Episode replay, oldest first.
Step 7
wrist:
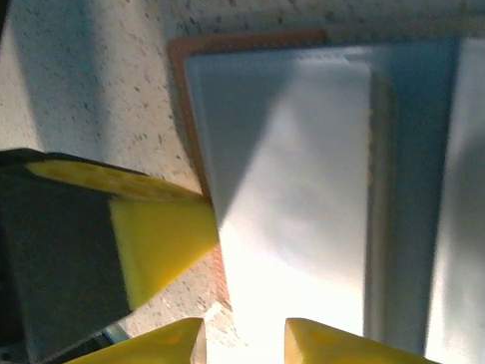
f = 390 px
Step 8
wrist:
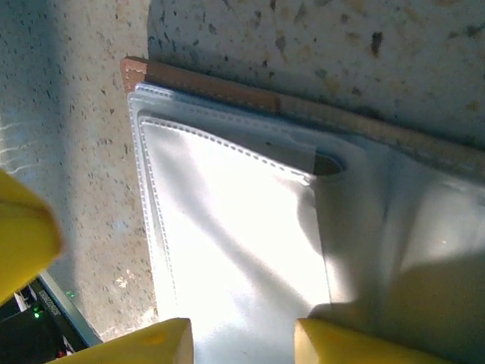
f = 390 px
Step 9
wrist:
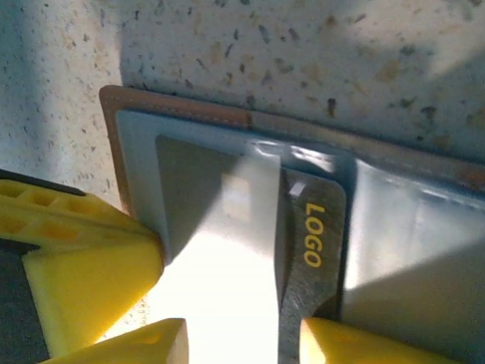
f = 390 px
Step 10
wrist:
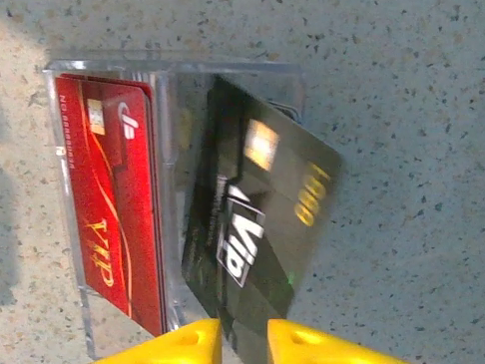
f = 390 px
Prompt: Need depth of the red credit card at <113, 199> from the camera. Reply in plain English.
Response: About 130 mm.

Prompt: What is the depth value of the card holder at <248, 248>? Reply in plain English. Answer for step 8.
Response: Its depth is about 91 mm.

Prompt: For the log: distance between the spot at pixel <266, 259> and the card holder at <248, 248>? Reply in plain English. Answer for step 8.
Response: Close to 5 mm.

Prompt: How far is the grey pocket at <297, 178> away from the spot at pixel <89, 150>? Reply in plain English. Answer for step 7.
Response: 173 mm or so.

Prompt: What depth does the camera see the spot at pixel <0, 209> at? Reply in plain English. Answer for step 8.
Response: Close to 98 mm.

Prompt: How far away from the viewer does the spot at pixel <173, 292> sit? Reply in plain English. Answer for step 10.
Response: I'd say 125 mm.

